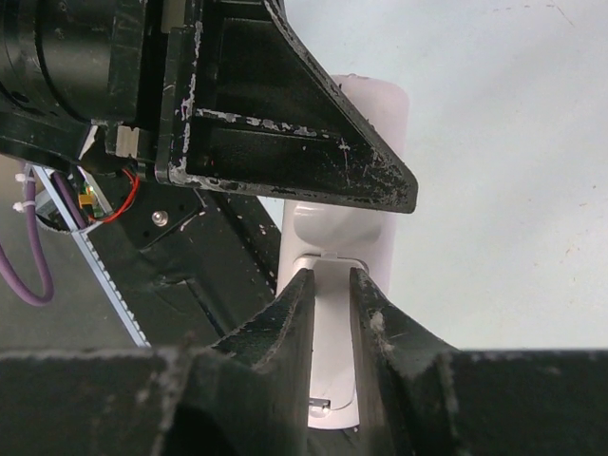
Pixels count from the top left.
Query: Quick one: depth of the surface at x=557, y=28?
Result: About 33.7 centimetres.
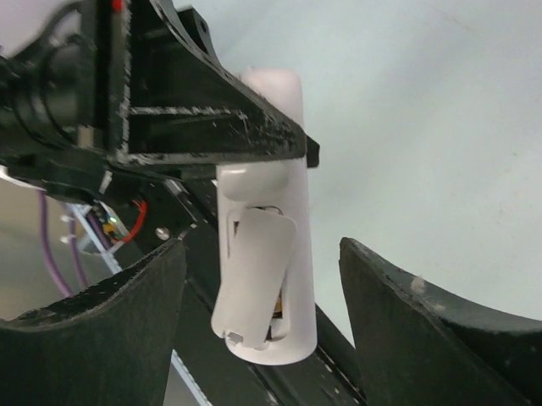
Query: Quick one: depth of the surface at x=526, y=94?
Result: About 35.5 centimetres.
